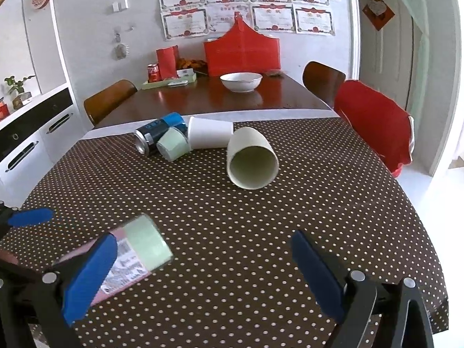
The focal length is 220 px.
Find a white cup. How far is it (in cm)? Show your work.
Pixel: (205, 133)
Edge pixels: (207, 148), (212, 119)
Span in pixels = √((212 − 207)² + (148 − 119)²) = 29 px
True span ≈ 6.0 cm
Depth = focal length × true span ÷ span in pixels = 220 × 6.0 ÷ 29 = 45.5 cm
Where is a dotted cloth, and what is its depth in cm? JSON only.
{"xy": [230, 312], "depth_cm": 19.4}
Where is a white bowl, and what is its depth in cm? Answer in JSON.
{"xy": [240, 83], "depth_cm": 77.3}
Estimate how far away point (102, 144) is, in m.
0.579
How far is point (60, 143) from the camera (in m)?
1.304
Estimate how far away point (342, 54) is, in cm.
110.5
